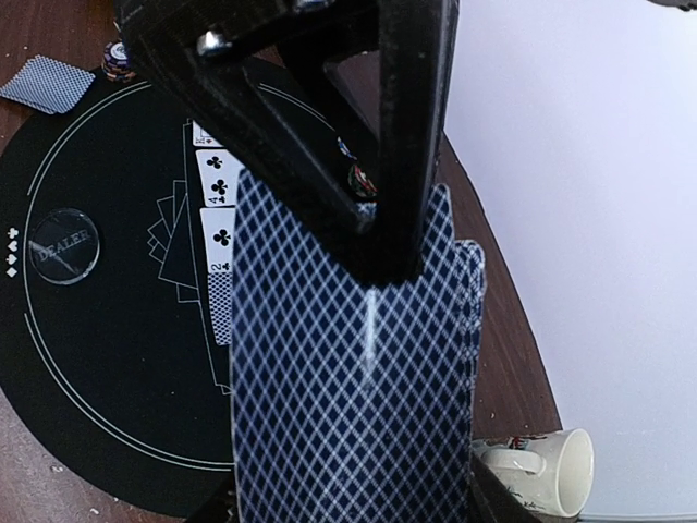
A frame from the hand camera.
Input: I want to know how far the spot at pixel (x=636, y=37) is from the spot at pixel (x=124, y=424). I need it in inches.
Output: 26.7
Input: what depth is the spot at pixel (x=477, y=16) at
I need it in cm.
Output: 48.1
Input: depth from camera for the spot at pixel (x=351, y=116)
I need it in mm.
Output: 123
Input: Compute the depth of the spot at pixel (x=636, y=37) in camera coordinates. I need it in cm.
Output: 31.8
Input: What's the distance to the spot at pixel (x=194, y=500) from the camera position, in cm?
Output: 22.4
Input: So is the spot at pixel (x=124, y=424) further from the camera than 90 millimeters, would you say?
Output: yes
